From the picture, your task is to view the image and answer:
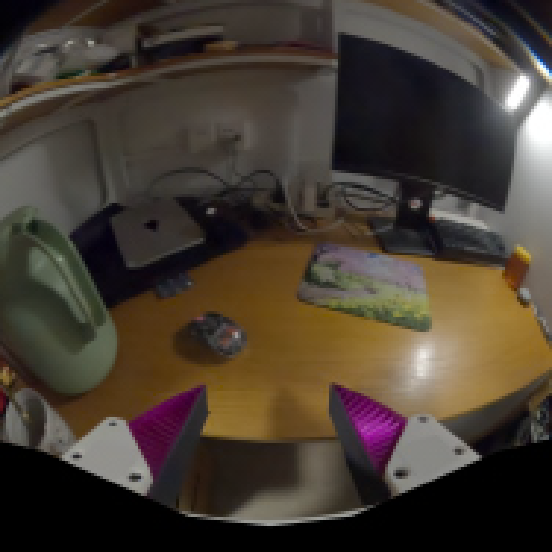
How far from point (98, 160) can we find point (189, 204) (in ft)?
1.27

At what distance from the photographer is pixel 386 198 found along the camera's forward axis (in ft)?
2.55

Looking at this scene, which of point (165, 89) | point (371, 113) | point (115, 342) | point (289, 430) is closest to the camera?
point (289, 430)

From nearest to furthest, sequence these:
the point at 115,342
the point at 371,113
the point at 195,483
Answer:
the point at 115,342 → the point at 371,113 → the point at 195,483

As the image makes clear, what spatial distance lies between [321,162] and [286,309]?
47.3 cm

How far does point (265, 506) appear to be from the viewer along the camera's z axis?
0.70m

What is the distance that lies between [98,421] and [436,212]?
0.98 metres

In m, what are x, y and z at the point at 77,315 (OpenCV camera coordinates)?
(-0.227, 0.041, 0.226)

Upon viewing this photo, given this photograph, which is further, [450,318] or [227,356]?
[450,318]

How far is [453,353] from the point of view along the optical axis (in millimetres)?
361

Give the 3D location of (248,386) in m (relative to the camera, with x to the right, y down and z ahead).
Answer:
(-0.037, 0.148, 0.323)

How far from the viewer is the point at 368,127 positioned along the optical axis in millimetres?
436

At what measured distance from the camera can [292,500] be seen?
0.73 m

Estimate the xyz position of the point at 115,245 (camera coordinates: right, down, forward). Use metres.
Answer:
(-0.367, -0.077, 0.508)

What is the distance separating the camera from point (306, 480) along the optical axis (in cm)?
80.6

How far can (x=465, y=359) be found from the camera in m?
0.35

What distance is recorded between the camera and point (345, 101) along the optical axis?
16.04 inches

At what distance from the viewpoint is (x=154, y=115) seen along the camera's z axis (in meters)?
0.61

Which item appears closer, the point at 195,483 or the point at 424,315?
the point at 424,315

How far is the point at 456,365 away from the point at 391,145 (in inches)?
17.58

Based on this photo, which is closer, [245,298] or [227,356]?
[227,356]

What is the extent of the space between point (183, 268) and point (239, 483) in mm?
910

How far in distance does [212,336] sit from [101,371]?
0.568 feet
